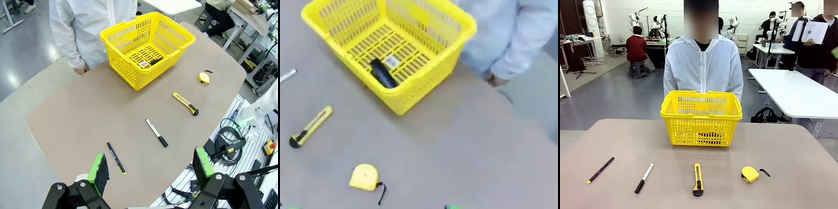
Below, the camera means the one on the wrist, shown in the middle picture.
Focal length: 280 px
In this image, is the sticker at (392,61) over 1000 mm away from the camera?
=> No
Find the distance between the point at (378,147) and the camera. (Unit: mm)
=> 644 mm
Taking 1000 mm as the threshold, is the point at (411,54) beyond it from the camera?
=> No
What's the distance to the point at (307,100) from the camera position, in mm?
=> 696 mm
